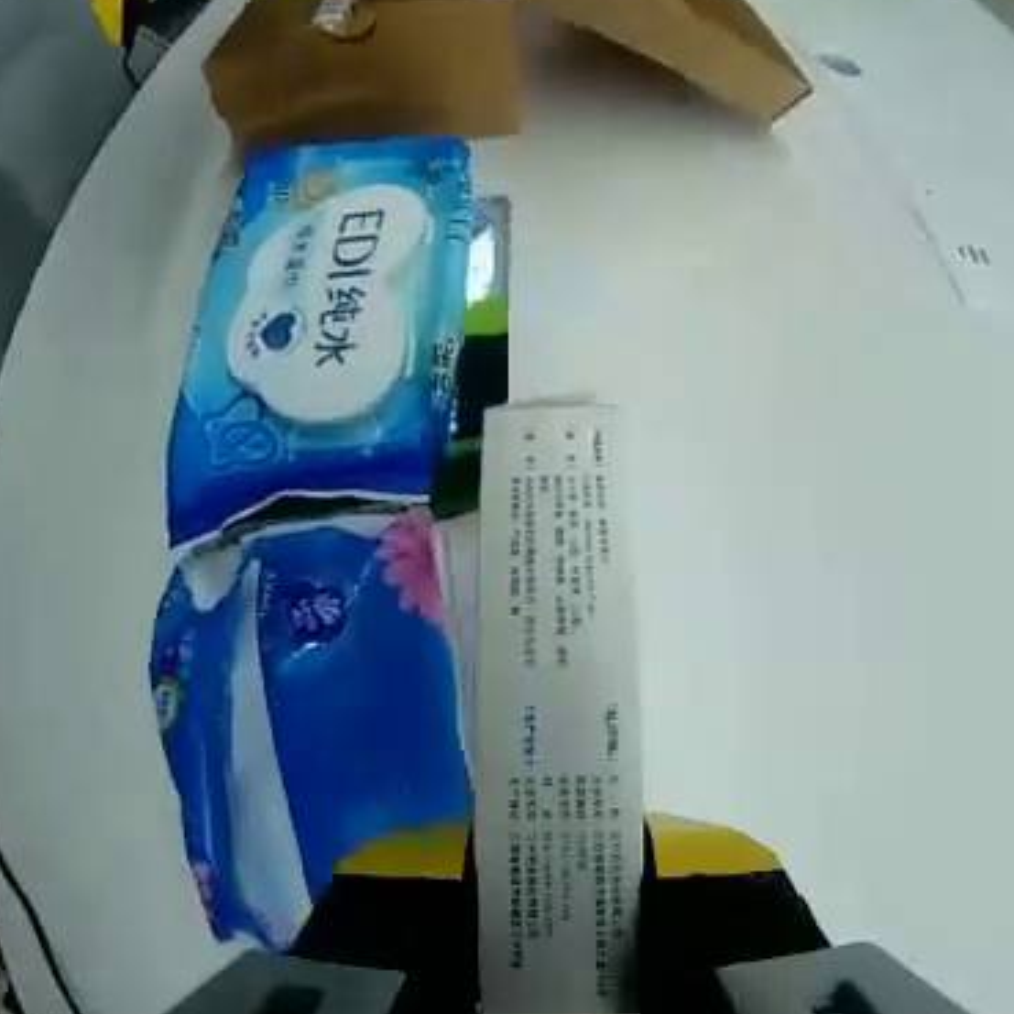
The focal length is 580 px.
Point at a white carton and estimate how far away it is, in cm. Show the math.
Position in the image: (559, 710)
Opposite edges: (474, 714), (638, 714)
Apparent span = 638 − 474 = 164 px
True span ≈ 2.7 cm
Distance = focal length × true span ÷ apparent span = 580 × 2.7 ÷ 164 = 9.5 cm
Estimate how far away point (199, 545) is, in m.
0.164
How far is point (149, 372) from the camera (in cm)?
21.6
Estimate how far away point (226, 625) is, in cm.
14.1
